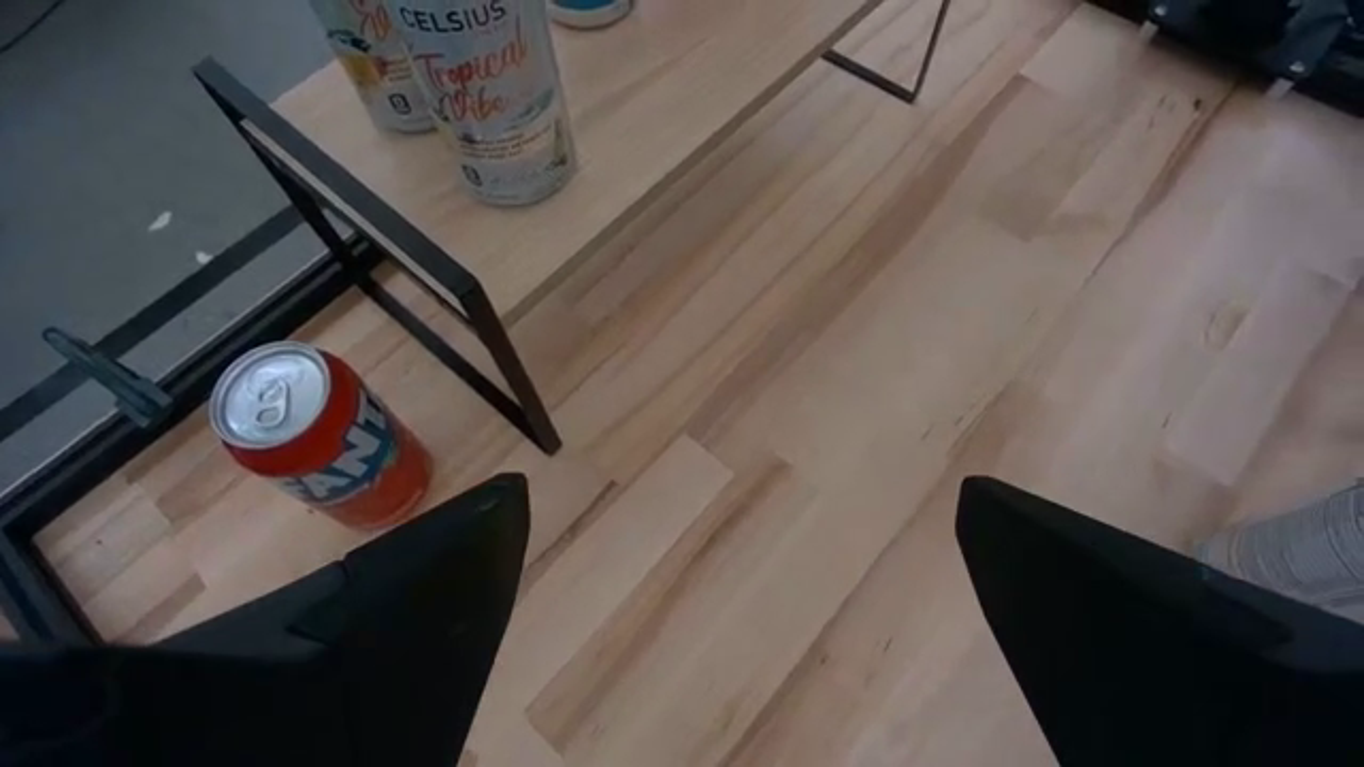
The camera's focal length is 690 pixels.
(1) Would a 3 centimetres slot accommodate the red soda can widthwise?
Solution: No.
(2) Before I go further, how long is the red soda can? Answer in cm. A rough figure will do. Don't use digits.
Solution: Twelve centimetres.
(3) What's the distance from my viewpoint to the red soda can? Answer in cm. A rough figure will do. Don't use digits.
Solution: Thirty-one centimetres.
